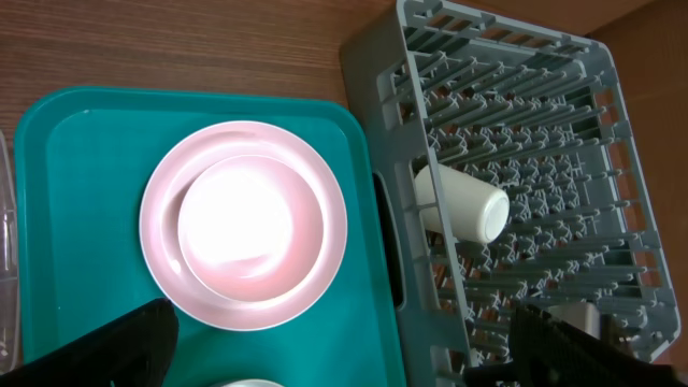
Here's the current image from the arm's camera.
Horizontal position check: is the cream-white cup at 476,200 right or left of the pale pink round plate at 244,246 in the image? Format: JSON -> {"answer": "right"}
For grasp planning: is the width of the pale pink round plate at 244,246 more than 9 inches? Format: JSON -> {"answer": false}
